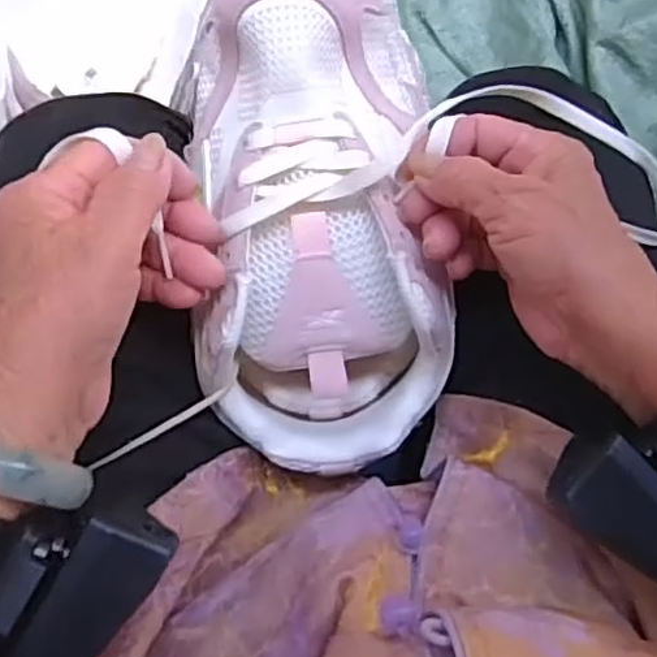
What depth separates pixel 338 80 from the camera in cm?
34.6

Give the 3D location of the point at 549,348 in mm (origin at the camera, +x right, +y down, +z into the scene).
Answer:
(89, 6, 302)

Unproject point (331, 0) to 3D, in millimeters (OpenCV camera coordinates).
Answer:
(1, -149, 324)

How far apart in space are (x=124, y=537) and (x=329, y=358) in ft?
0.387

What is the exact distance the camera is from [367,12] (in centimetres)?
34.4

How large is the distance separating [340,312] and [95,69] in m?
0.434

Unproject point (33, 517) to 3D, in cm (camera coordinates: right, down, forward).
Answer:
(-9.1, 5.5, 26.5)

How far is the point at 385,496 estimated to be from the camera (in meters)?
0.338

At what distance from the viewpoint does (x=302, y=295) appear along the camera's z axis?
342mm

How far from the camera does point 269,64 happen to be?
327 mm

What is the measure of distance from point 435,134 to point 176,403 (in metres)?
0.168

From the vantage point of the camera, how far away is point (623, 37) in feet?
2.252

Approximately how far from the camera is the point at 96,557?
0.866ft

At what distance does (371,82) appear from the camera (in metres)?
0.358

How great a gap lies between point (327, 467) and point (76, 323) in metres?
0.150

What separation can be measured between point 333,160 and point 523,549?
0.177m

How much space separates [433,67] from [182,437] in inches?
21.19

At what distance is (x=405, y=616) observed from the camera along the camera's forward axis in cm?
21.9
